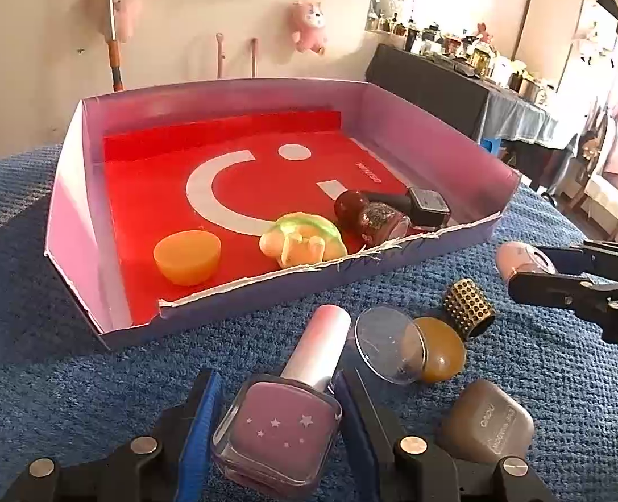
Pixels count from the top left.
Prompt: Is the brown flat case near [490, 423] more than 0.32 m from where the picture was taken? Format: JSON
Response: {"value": false}

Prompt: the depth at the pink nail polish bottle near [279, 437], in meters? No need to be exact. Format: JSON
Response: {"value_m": 0.09}

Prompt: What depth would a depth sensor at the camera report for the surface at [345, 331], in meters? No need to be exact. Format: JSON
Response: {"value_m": 0.14}

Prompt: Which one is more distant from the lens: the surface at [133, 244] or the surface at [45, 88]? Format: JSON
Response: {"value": "surface at [45, 88]"}

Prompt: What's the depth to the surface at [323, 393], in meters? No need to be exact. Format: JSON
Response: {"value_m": 0.11}

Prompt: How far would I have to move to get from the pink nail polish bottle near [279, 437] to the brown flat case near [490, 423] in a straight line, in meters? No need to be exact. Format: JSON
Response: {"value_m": 0.11}

